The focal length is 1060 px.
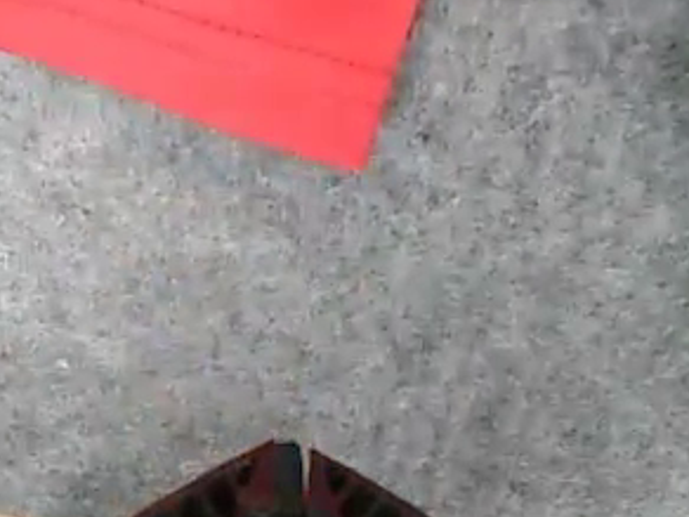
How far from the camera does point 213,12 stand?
0.603 ft

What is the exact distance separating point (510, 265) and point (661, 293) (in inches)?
1.18

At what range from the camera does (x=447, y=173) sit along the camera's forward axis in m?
0.20

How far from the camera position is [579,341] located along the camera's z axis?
211 millimetres

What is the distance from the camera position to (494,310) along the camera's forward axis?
0.689 ft

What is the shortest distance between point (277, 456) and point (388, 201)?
8.0 cm

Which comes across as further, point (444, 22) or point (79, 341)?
point (79, 341)

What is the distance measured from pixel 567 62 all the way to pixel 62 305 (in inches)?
4.29

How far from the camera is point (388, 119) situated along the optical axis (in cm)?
19.5

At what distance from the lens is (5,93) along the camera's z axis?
19.9 cm

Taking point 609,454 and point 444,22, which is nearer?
point 444,22

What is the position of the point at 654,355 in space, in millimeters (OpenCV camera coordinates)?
(62, 19, 211)

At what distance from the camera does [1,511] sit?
238mm

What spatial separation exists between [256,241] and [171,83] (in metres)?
0.03

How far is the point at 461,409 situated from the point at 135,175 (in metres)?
0.08

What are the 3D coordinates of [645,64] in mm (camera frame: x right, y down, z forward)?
(53, -34, 187)

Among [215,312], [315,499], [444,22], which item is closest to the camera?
[315,499]

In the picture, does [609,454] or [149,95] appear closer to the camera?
[149,95]

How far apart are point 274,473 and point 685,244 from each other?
0.11 meters

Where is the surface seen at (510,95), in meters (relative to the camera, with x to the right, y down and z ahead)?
(0.030, -0.029, 0.191)

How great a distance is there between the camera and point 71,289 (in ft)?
0.70

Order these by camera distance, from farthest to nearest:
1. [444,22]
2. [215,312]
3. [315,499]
[215,312], [444,22], [315,499]

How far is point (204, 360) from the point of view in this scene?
0.713 ft
